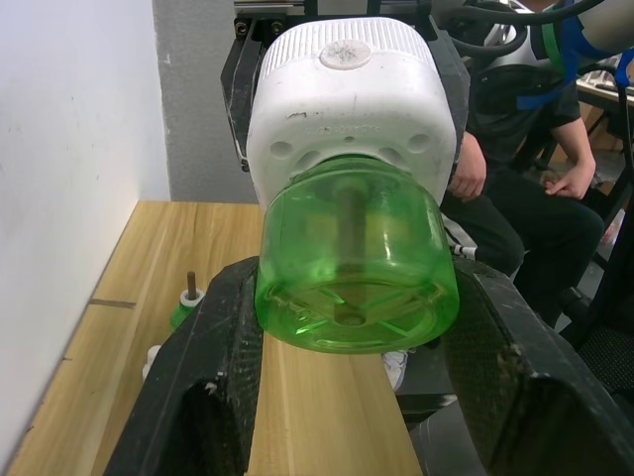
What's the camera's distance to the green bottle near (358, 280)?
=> 70 mm.
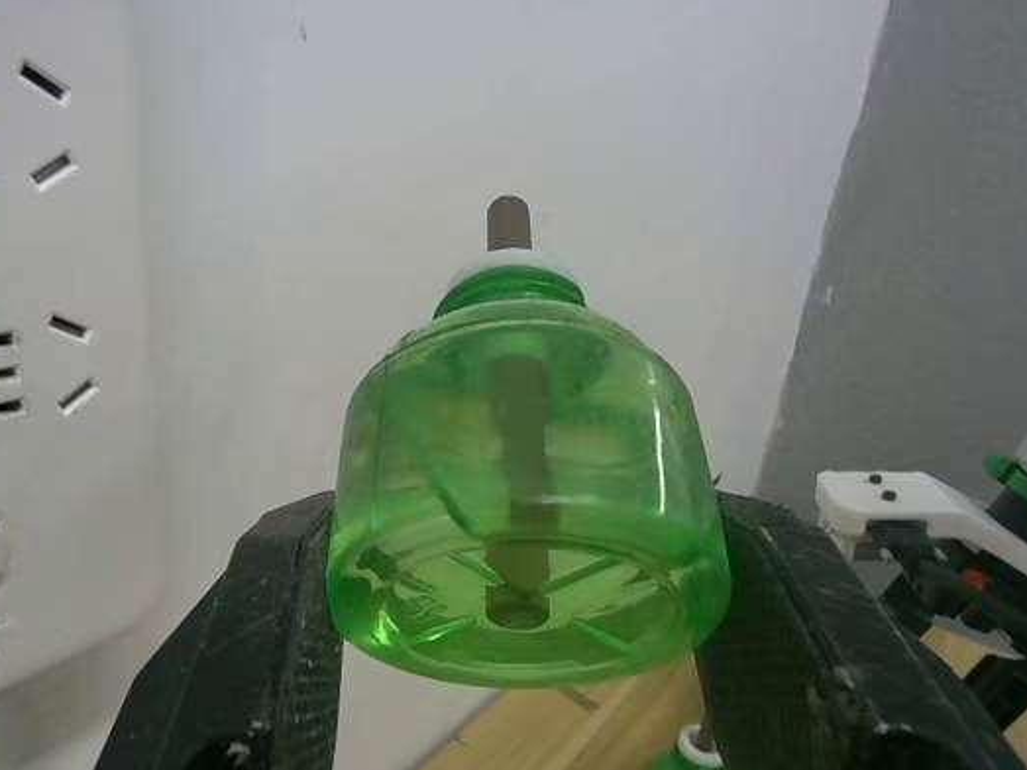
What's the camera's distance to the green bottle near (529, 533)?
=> 70 mm.
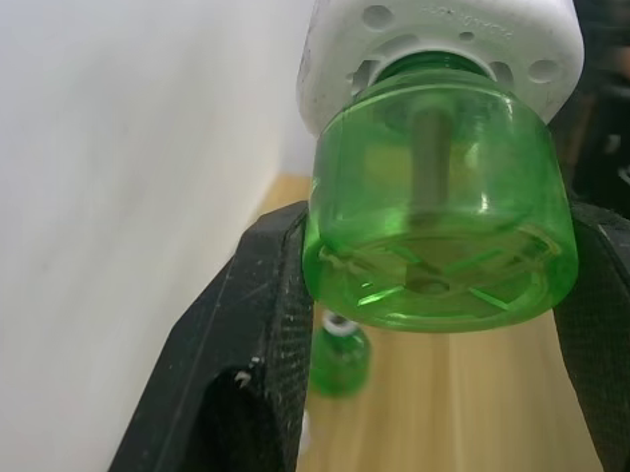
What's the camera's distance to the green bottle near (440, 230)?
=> 72 mm.
